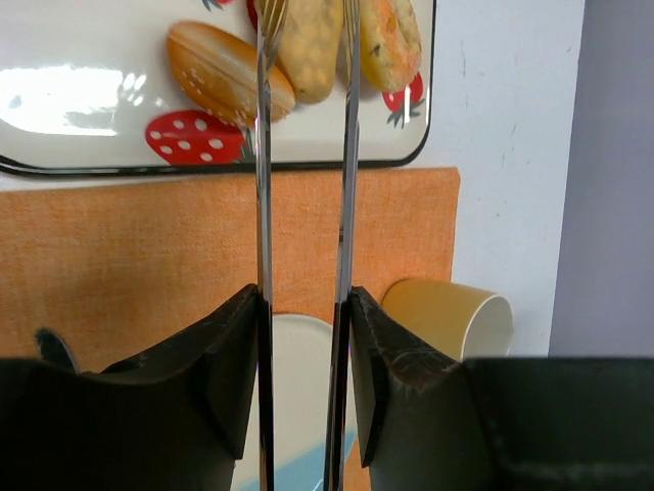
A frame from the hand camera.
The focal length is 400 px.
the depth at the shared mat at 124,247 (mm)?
240mm

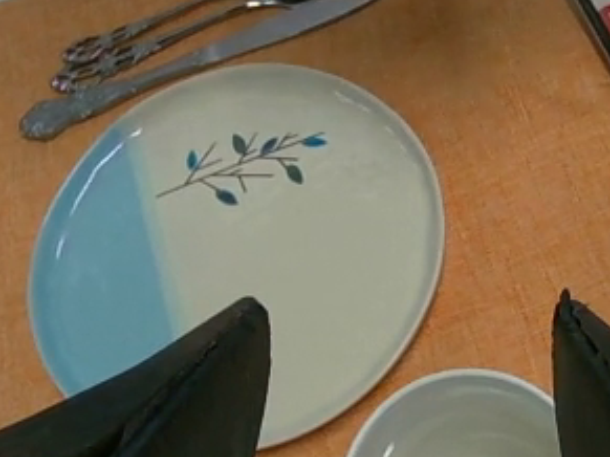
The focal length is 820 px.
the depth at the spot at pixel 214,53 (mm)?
480mm

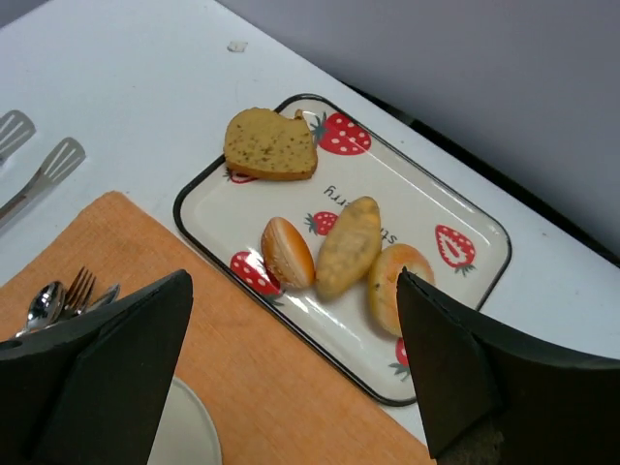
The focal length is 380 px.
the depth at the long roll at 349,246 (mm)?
410mm

